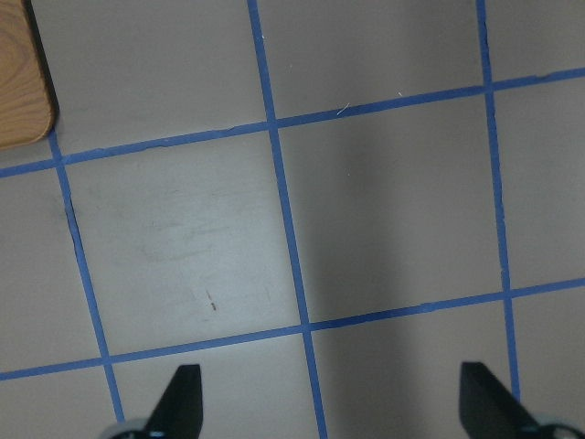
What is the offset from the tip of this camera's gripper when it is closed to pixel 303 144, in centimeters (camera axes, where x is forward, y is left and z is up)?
(30.8, 0.5, 14.0)

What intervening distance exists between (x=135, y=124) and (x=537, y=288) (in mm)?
496

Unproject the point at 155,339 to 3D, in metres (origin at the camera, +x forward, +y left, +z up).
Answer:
(0.499, 0.166, -0.143)

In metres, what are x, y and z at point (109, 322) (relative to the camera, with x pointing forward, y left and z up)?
(0.495, 0.220, -0.121)

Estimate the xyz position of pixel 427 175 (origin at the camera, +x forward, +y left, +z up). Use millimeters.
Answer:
(475, -147, 49)

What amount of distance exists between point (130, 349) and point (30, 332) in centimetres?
11.8

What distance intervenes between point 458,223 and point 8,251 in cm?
51.5

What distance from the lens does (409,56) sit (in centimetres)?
45.6

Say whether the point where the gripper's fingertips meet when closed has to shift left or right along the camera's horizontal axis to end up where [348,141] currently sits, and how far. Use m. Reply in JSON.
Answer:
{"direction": "right", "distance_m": 0.046}

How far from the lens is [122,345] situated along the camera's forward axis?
500 mm

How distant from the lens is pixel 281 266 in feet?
1.60

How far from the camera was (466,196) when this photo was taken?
47.9 cm

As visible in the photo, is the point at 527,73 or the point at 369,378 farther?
the point at 369,378

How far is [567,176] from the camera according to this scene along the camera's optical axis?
1.564 ft

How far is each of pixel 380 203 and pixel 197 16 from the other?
0.926 feet

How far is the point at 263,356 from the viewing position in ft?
1.65

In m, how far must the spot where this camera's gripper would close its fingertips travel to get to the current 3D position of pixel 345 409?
0.40

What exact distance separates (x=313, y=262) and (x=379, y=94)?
20.1cm

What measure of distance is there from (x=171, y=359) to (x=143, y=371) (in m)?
0.04

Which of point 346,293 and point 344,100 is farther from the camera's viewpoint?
point 346,293

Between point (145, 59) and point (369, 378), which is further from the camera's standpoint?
point (369, 378)

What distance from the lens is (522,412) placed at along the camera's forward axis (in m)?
0.11

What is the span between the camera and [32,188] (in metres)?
0.47

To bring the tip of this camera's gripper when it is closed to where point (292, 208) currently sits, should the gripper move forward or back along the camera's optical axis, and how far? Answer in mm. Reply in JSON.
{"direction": "forward", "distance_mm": 318}

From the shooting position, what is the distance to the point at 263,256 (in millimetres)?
486
